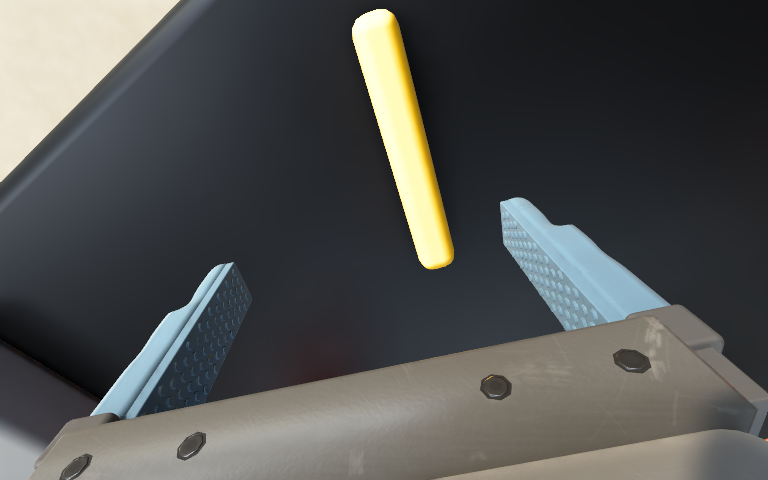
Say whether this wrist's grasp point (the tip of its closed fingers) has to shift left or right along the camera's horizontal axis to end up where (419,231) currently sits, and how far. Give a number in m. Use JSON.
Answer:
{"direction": "right", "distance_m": 0.026}

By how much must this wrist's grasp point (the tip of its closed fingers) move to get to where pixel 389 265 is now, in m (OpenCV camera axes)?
(0.010, 0.012, 0.087)

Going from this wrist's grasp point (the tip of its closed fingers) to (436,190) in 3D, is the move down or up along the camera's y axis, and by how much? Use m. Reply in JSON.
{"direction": "up", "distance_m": 0.032}

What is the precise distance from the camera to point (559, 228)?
115 millimetres

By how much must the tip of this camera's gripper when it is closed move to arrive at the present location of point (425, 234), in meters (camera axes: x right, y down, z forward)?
(0.030, -0.008, 0.053)

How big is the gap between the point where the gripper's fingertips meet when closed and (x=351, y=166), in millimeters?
74

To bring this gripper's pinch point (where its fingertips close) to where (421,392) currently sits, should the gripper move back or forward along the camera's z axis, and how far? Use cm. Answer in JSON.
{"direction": "back", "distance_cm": 9.4}

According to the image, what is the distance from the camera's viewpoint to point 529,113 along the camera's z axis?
0.20 m

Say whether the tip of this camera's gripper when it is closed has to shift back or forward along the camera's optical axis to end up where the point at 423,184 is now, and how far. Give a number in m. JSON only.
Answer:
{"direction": "forward", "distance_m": 0.040}

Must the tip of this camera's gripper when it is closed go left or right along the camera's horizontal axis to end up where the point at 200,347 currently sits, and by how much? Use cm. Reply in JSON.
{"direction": "left", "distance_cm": 5.3}

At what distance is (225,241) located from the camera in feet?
0.74

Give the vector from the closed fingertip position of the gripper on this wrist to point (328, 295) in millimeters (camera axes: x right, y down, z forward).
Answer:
(-32, 33, 96)

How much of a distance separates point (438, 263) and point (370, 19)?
130mm

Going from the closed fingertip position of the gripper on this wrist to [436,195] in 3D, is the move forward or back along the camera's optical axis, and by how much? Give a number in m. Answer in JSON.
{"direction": "forward", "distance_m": 0.045}

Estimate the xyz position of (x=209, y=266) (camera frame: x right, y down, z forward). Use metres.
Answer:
(-0.113, 0.017, 0.234)

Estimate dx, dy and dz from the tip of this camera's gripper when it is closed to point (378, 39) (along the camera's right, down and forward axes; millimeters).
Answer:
(4, -94, 8)

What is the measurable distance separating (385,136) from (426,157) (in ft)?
0.08

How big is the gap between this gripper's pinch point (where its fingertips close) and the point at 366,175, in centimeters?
7.3

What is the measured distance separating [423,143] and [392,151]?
16 mm

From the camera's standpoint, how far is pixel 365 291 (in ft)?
0.81
